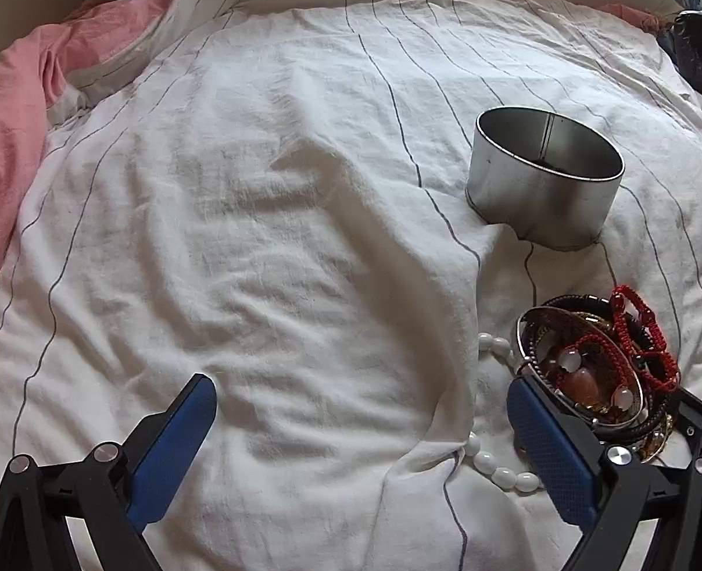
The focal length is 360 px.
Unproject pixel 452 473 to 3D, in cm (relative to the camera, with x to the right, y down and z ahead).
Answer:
(3.5, 6.5, 10.8)

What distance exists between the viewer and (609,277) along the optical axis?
0.159 meters

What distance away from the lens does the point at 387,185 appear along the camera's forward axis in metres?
0.194

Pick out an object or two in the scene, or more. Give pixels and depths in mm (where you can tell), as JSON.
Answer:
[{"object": "white bead strand", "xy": [490, 467]}, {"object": "white striped bedsheet", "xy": [274, 247], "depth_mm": 169}, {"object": "round open metal tin", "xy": [544, 178], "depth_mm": 155}]

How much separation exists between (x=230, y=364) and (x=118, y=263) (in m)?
0.096

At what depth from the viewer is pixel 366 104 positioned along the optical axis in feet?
0.856

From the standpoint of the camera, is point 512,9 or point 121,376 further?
point 512,9

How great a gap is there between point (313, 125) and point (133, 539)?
22.0 cm

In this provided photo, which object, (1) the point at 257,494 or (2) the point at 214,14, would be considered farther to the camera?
(2) the point at 214,14

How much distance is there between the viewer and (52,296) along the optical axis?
152 mm

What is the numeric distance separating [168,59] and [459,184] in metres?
0.477

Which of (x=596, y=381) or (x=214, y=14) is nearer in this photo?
(x=596, y=381)

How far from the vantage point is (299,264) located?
162 mm

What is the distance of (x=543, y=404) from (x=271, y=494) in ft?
0.279

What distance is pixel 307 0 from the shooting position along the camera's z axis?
550 millimetres

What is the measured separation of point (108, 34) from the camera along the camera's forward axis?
302 millimetres

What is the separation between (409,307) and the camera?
14.9 cm

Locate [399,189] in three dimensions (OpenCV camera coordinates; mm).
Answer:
(27, -53, 192)
